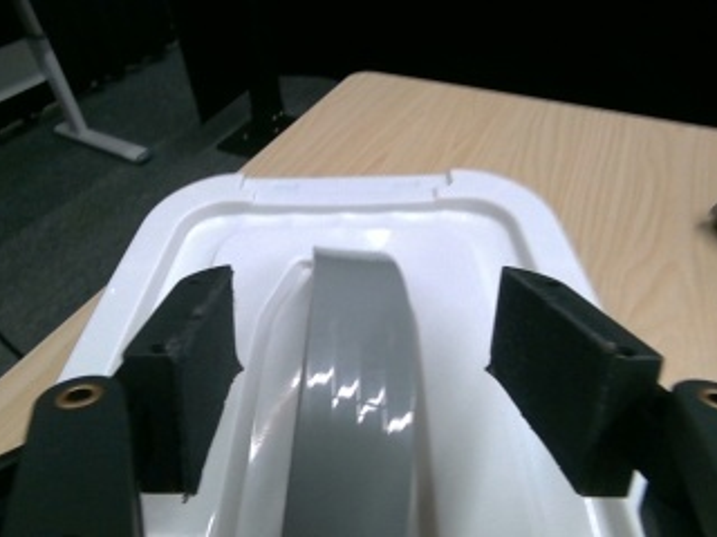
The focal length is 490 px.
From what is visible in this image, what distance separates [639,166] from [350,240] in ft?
1.20

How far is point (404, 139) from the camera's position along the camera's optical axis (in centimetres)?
49.0

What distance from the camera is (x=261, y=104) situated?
162.6 centimetres

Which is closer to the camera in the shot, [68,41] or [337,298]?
[337,298]

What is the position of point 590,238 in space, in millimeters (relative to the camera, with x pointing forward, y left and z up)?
(383, -176, 23)

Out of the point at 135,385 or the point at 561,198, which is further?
the point at 561,198

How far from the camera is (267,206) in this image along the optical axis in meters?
0.21

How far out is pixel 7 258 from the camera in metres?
1.34

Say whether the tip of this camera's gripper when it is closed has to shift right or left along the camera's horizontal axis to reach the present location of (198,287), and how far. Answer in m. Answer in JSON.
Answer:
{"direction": "left", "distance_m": 0.032}

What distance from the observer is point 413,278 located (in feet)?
0.59

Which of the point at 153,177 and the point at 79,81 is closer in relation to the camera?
the point at 153,177

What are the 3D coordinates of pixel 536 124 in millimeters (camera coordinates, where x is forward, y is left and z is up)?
(505, -179, 146)

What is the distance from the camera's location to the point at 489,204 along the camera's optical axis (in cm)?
20.0

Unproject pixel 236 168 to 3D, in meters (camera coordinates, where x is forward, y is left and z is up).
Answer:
(1.634, 0.419, 0.341)

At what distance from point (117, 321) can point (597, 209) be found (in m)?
0.38

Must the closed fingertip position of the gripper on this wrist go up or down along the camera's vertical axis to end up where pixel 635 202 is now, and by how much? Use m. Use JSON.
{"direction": "up", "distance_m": 0.061}

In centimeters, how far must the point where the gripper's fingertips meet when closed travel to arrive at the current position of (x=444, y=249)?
8.4

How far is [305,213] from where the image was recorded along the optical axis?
207 mm

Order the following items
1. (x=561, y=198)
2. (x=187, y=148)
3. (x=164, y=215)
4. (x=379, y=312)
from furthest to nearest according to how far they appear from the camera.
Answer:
(x=187, y=148)
(x=561, y=198)
(x=164, y=215)
(x=379, y=312)

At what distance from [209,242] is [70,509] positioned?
16.2cm

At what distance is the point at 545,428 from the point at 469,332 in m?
0.08

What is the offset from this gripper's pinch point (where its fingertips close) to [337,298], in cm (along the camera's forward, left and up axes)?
(1.0, 0.7, -0.1)

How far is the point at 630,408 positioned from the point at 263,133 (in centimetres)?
177.1

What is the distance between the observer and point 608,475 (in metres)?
0.08

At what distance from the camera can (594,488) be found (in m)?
0.08

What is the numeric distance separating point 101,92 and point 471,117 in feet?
7.01

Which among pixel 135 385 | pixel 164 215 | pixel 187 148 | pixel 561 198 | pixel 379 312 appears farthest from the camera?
pixel 187 148
